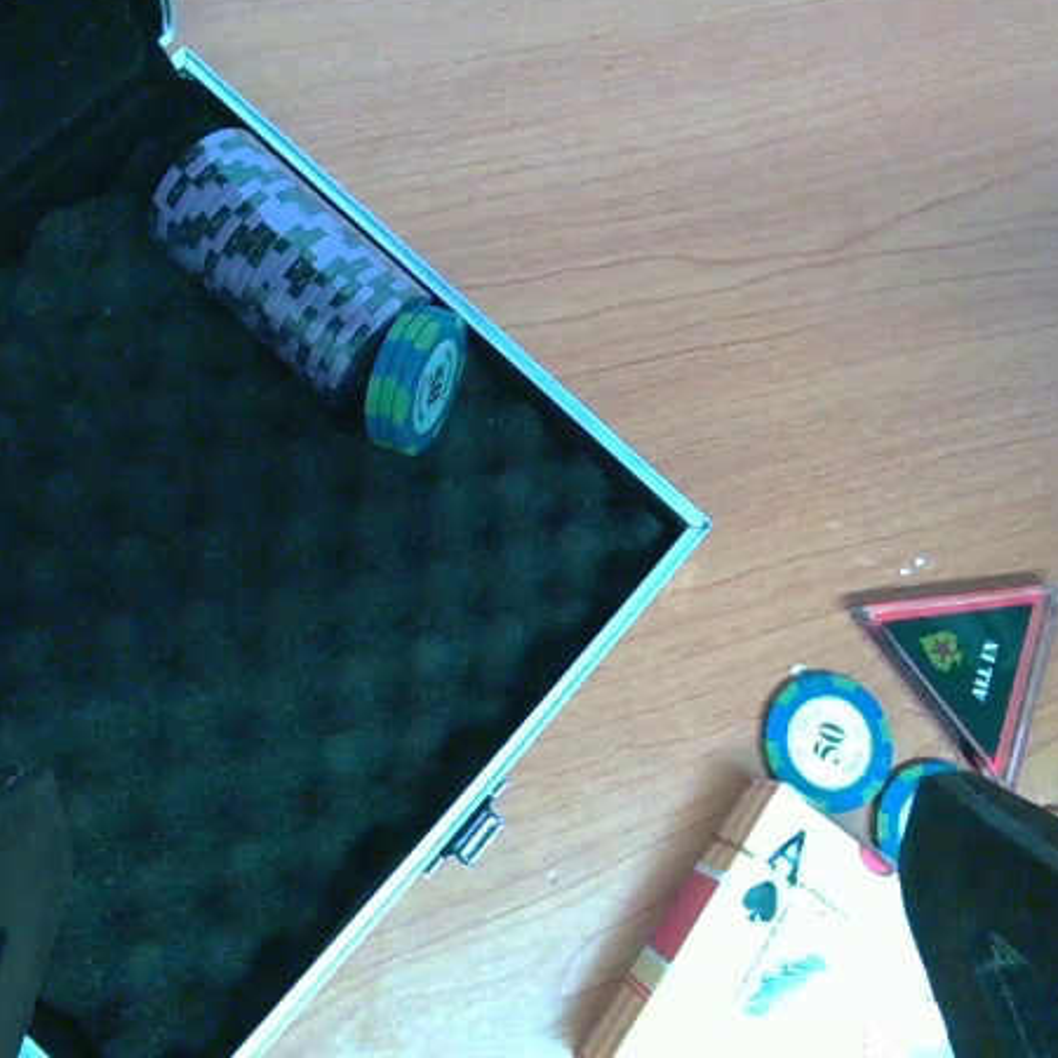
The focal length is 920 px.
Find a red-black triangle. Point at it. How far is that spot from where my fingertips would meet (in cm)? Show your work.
Where the fingertips would meet: at (484, 830), depth ≈ 9.5 cm
Red-black triangle: at (969, 645), depth ≈ 28.2 cm
Forward = object depth - fingertip depth = 28.2 - 9.5 = 18.7 cm
Right of the fingertips ≈ 15.1 cm
Down from the fingertips ≈ 1.1 cm
Total distance = √(forward² + right² + down²) = √(18.7² + 15.1² + 1.1²) = 24.1 cm
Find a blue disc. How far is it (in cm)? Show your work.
Location: (828, 746)
Opposite edges: (771, 701), (886, 775)
Size in the image = √((886 - 771)² + (775 - 701)²) = 137 px
Actual size ≈ 4.0 cm
Distance from the camera = focal length · actual size / size in the image = 920 · 4.0 / 137 = 26.9 cm
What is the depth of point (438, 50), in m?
0.31
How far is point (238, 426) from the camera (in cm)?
25.4
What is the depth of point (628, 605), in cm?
24.4
